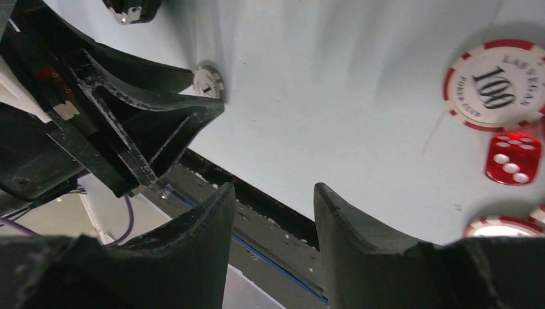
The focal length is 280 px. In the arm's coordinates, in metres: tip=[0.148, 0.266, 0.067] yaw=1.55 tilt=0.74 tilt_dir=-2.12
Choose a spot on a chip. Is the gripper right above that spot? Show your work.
Chip: at (494, 80)
Where the gripper would land: (329, 145)
Gap right in the image ≈ 0.076 m
Gap up in the image ≈ 0.059 m
Image right, in the arm's axes = (cos(yaw), sin(yaw)) = (cos(1.55), sin(1.55)) = (0.021, 1.000)
Image up, in the arm's axes = (-sin(yaw), cos(yaw)) = (-1.000, 0.021)
Move = gap right × image right + gap up × image up = 0.076 × (0.021, 1.000) + 0.059 × (-1.000, 0.021) = (-0.057, 0.077) m
New position = tip + move = (0.148, 0.266) + (-0.057, 0.077) = (0.091, 0.343) m
Distance to move = √((-0.057)² + 0.077²) = 0.096 m
Lined up (within 0.02 m)? 0.096 ≥ 0.02, so no
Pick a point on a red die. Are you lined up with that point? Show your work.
Red die: at (515, 148)
Where the gripper would land: (329, 145)
Gap right in the image ≈ 0.092 m
Gap up in the image ≈ 0.034 m
Image right, in the arm's axes = (cos(yaw), sin(yaw)) = (cos(1.55), sin(1.55)) = (0.021, 1.000)
Image up, in the arm's axes = (-sin(yaw), cos(yaw)) = (-1.000, 0.021)
Move = gap right × image right + gap up × image up = 0.092 × (0.021, 1.000) + 0.034 × (-1.000, 0.021) = (-0.032, 0.093) m
New position = tip + move = (0.148, 0.266) + (-0.032, 0.093) = (0.116, 0.359) m
Distance to move = √((-0.032)² + 0.093²) = 0.098 m
Lined up (within 0.02 m)? 0.098 ≥ 0.02, so no
